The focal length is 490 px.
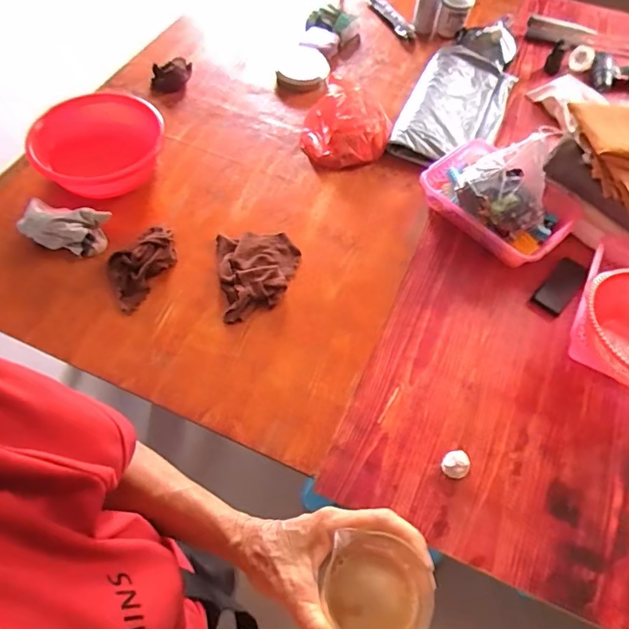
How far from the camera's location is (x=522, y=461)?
840 mm

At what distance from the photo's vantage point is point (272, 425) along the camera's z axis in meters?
0.848

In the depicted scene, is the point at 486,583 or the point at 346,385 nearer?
the point at 346,385

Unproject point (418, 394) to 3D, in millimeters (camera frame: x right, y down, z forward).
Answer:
(187, 144, 891)

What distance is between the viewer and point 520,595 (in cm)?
141.6

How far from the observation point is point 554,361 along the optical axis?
0.937 metres

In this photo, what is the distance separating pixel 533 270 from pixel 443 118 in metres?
0.477

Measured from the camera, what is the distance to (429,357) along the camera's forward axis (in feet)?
3.060

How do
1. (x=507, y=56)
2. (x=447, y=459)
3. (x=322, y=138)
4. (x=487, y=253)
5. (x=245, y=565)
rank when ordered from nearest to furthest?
1. (x=245, y=565)
2. (x=447, y=459)
3. (x=487, y=253)
4. (x=322, y=138)
5. (x=507, y=56)

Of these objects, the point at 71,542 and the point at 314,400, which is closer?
the point at 71,542

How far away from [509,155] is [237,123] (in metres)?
0.664

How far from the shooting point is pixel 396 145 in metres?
1.200

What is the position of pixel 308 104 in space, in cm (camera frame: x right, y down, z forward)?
(-1.5, -54.3, 127.9)

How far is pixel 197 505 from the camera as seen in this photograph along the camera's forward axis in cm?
38.2

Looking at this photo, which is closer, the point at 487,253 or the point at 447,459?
the point at 447,459

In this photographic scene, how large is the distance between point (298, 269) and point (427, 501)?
49.8cm

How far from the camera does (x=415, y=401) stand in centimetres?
88.4

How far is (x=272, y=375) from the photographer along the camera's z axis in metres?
0.893

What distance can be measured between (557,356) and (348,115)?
2.324 feet

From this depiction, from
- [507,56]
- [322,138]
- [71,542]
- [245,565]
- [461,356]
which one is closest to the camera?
[71,542]

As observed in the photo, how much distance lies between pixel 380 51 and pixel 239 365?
3.534 feet

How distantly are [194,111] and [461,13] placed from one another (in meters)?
0.851

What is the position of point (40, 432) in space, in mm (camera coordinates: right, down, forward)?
(-158, 68, 285)
